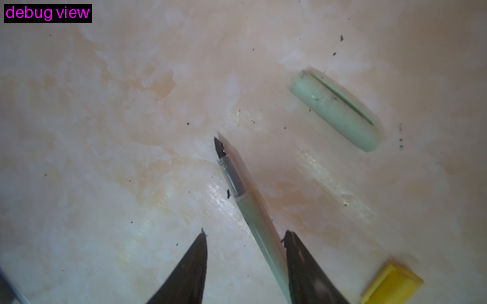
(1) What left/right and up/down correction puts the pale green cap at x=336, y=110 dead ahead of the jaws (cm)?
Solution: 5.2 centimetres to the right, 6.0 centimetres up
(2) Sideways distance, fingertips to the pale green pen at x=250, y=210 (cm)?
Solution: 0.4 centimetres to the right
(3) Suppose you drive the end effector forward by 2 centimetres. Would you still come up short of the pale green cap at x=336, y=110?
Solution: yep
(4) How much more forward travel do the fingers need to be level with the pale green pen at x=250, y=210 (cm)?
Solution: around 2.1 centimetres
